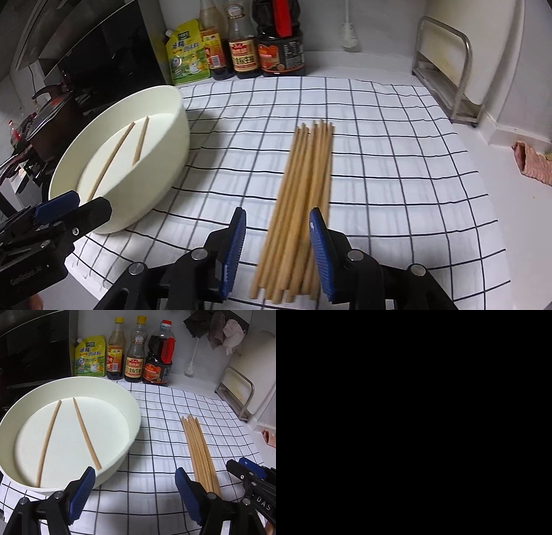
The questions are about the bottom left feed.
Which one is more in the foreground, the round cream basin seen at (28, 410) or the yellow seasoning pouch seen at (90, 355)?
The round cream basin.

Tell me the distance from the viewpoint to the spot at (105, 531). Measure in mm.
134 millimetres.

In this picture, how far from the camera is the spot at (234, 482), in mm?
224 millimetres.

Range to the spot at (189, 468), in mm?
247 millimetres.

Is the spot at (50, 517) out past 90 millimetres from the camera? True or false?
False.

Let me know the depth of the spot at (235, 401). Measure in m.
0.515 metres.

